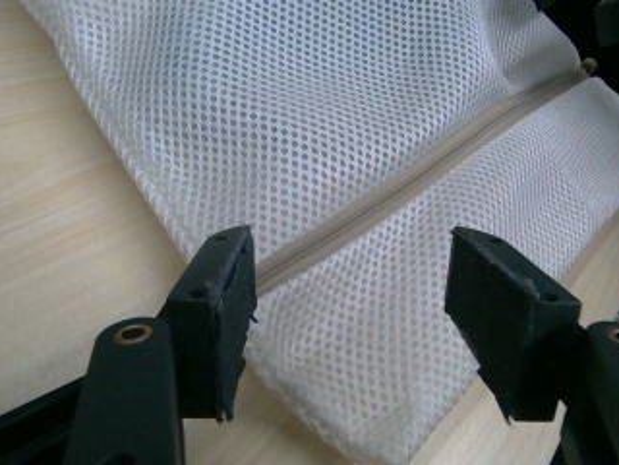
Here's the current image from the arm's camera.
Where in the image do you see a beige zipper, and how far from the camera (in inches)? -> [409, 183], 7.4 inches
